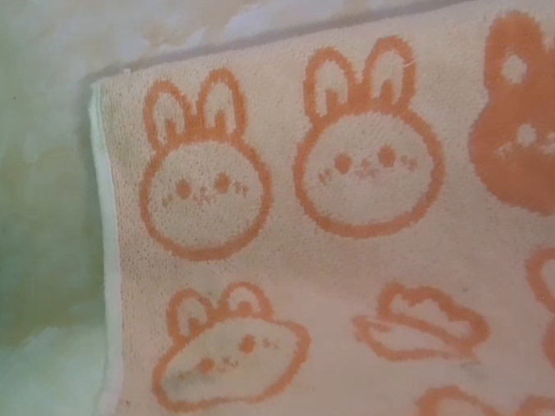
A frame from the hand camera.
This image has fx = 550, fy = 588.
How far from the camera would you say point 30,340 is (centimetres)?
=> Around 20.5 centimetres.
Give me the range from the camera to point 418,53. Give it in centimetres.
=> Around 22.6 centimetres.
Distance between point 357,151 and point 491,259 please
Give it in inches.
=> Around 2.2 inches.
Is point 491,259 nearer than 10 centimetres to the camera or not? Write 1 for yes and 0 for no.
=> 0
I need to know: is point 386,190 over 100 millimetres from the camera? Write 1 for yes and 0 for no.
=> 1
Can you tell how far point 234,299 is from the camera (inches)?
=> Around 8.1 inches.
